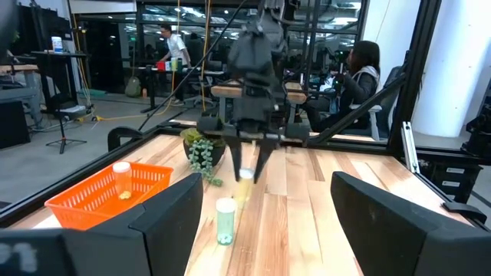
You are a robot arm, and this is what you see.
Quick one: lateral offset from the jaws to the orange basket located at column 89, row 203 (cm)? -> left: 25.6
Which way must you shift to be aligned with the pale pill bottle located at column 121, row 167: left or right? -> left
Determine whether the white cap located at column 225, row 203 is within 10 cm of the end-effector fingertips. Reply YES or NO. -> NO
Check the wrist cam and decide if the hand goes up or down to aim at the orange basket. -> down
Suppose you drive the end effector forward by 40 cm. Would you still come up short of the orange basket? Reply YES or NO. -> NO
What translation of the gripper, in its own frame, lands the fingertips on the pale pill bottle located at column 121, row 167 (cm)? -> left: 22.6 / down: 13.2 / forward: 28.3
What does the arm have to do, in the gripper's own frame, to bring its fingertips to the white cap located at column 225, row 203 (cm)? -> left: 4.0 / down: 14.0 / forward: 19.1
